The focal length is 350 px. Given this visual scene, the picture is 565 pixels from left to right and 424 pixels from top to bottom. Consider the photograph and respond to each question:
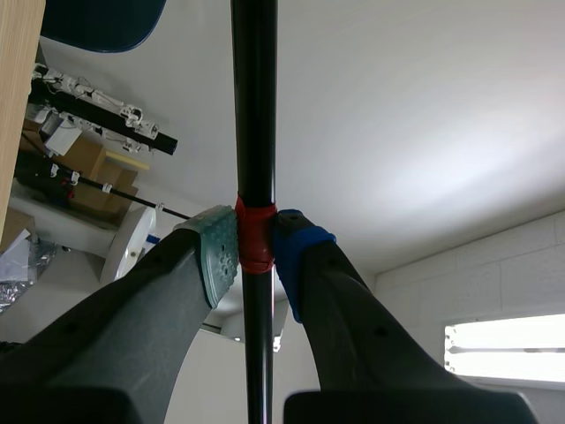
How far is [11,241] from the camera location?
1.714 meters

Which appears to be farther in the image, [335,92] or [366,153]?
[366,153]

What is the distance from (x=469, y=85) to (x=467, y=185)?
0.623m

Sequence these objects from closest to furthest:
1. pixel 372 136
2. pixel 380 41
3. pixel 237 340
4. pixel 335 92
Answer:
pixel 380 41, pixel 335 92, pixel 372 136, pixel 237 340

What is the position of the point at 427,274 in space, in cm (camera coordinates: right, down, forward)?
(98.6, 45.2, 242.3)

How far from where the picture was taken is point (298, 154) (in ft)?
5.911

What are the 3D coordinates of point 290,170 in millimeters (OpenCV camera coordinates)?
(17, -224, 1939)

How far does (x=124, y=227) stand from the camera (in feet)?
7.021

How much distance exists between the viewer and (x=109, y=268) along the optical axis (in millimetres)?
2074

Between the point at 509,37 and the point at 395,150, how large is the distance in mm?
637

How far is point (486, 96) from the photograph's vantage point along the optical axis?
1.259 metres

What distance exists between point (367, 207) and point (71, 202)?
187.7 centimetres

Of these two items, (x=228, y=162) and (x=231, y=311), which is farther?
(x=231, y=311)

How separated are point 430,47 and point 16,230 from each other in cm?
206.5

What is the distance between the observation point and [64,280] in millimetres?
2194

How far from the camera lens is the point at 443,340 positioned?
6.728 ft

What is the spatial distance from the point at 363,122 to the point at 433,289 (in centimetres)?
137.3

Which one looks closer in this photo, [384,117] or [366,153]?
[384,117]

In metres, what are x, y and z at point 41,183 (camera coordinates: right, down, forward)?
(-1.456, -0.158, 2.012)

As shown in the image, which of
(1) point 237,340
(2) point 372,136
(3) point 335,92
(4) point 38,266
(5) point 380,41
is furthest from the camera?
(1) point 237,340

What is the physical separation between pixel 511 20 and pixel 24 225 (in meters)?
2.271

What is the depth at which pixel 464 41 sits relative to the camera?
1106 mm

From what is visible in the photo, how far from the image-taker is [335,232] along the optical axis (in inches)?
97.39
